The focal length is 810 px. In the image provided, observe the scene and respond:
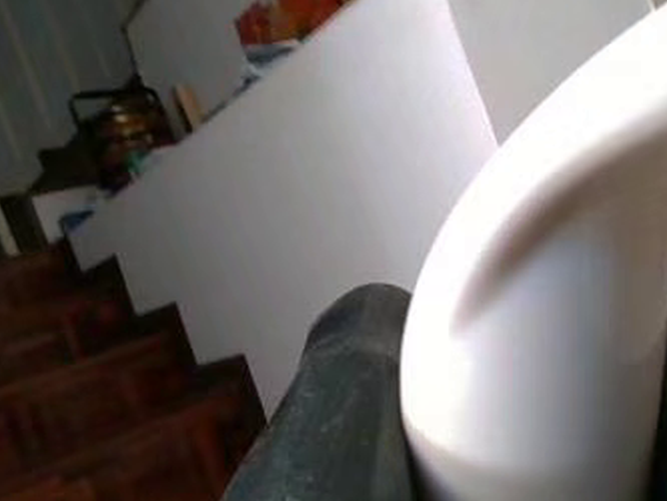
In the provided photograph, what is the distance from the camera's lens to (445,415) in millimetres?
62

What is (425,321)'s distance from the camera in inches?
2.40

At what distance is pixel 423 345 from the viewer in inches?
2.43

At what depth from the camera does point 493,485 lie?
6.2 centimetres

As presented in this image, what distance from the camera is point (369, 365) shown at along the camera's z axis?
7.2cm

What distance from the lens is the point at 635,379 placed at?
5.8 cm

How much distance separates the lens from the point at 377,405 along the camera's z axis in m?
0.07
